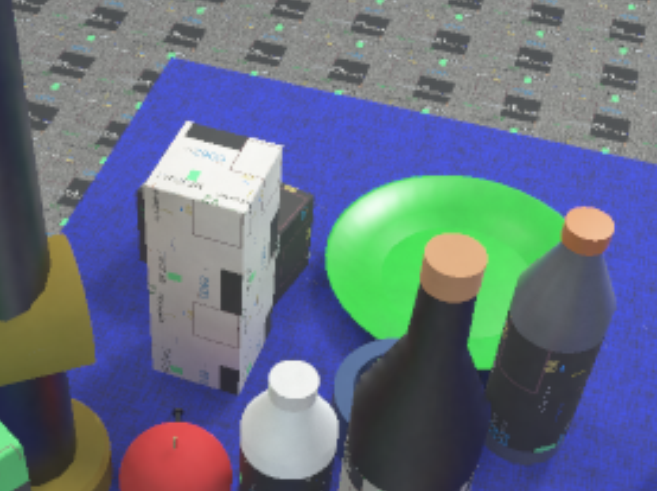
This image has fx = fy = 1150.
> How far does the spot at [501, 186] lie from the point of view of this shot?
1027 mm
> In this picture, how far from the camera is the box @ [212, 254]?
769 mm
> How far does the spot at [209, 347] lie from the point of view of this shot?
834 mm
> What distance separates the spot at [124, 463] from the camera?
746 mm
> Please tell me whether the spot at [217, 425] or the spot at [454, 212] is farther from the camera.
the spot at [454, 212]
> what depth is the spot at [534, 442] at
819 mm
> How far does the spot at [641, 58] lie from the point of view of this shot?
2774 mm
